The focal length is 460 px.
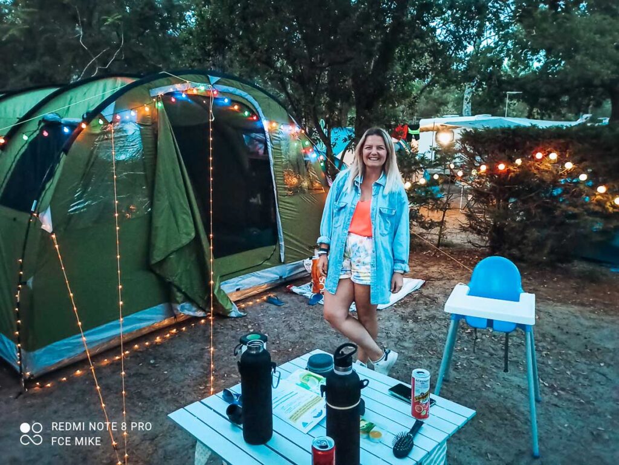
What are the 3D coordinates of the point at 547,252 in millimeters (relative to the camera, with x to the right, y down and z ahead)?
(2709, 224, 5242)

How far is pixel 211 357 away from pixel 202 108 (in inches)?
84.1

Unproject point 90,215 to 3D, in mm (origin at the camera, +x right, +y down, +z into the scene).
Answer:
(-1592, -121, 3344)

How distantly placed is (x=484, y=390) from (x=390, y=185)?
1532 mm

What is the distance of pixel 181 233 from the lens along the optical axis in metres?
3.79

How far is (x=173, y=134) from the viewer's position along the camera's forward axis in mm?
3824

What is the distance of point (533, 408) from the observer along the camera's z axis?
2.38 metres

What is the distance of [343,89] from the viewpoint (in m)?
6.70

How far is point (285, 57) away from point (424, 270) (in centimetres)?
350

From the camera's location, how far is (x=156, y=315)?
3.82 metres

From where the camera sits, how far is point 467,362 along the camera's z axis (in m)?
3.36

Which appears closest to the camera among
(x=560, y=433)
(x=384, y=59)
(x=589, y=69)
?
(x=560, y=433)

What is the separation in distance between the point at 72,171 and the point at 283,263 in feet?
7.46

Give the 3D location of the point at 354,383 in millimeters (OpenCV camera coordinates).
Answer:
(153, 511, 1560)

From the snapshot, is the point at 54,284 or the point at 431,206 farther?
the point at 431,206

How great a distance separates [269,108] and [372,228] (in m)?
2.47

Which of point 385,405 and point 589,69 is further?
point 589,69

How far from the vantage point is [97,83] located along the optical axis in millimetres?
3775

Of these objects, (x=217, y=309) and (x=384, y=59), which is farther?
(x=384, y=59)

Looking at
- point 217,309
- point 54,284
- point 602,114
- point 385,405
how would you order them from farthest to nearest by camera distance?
point 602,114 > point 217,309 > point 54,284 > point 385,405

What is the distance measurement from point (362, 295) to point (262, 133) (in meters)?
2.49

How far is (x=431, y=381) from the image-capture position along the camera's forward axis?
3.13m

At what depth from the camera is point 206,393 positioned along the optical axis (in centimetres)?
300
